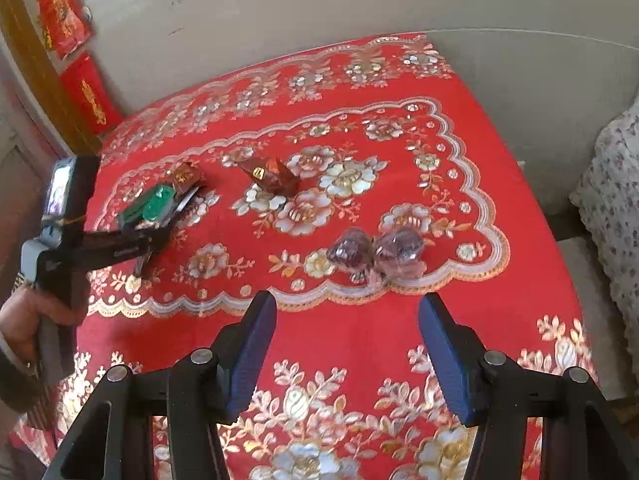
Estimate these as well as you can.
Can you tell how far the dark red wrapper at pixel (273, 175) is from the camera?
Estimated at 299mm.

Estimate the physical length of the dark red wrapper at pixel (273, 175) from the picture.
Around 62mm long.

